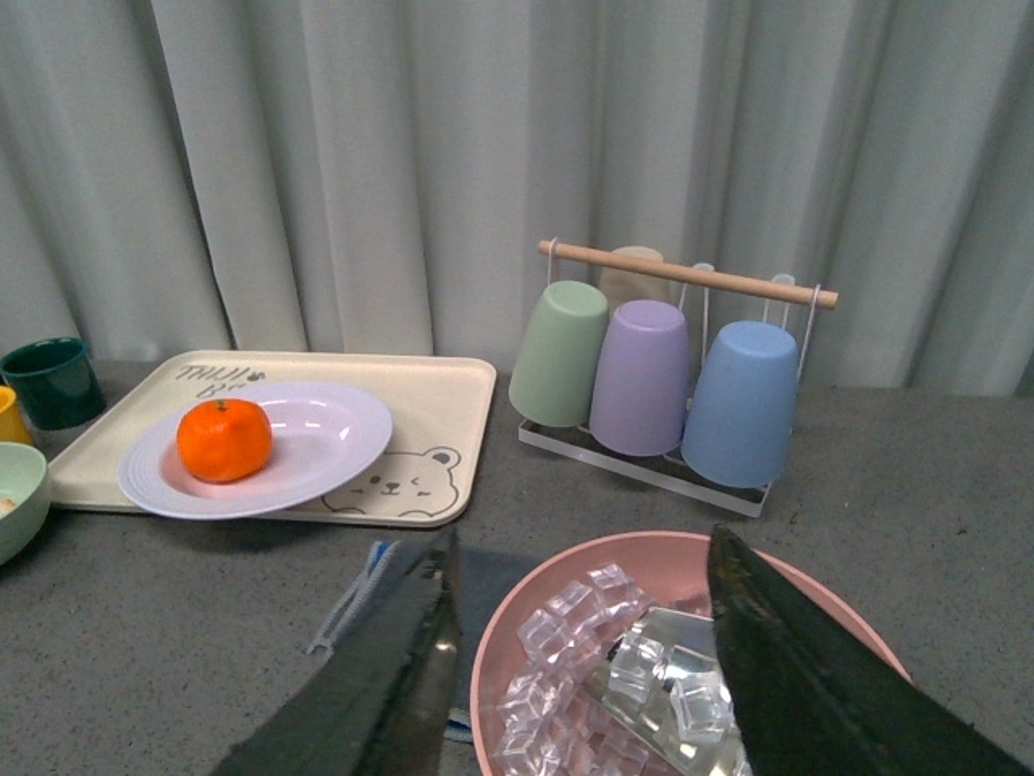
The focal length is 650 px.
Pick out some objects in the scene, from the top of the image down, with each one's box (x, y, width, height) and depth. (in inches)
- cup drying rack: [519, 238, 320, 279]; 21.7 in
- pastel plastic cup: [509, 281, 98, 147]; 20.7 in
- pastel plastic cup: [590, 299, 100, 159]; 19.0 in
- pastel plastic cup: [682, 320, 116, 168]; 17.9 in
- dark green mug: [0, 338, 107, 92]; 24.7 in
- beige bear tray: [50, 351, 446, 176]; 26.4 in
- white plate: [118, 382, 275, 139]; 24.6 in
- yellow cup: [0, 385, 32, 60]; 22.5 in
- orange persimmon: [176, 398, 97, 85]; 20.7 in
- light green bowl: [0, 443, 50, 121]; 20.5 in
- pink round bowl: [470, 532, 438, 244]; 14.5 in
- clear plastic ice cube: [546, 580, 60, 57]; 13.7 in
- clear plastic ice cube: [519, 608, 56, 58]; 13.2 in
- clear plastic ice cube: [607, 632, 59, 71]; 12.5 in
- clear plastic ice cube: [670, 673, 65, 69]; 11.7 in
- clear plastic ice cube: [496, 674, 53, 55]; 12.4 in

